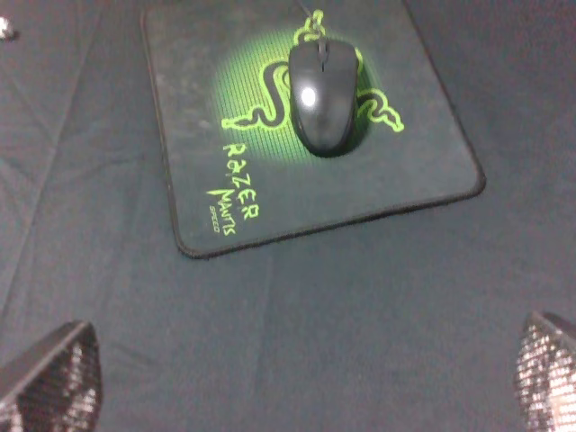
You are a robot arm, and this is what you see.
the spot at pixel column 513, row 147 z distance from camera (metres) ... 0.440
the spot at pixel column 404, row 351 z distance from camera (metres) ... 0.372
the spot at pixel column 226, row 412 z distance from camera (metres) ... 0.360
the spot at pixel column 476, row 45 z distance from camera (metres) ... 0.489
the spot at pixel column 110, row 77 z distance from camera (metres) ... 0.492
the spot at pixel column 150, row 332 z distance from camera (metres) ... 0.387
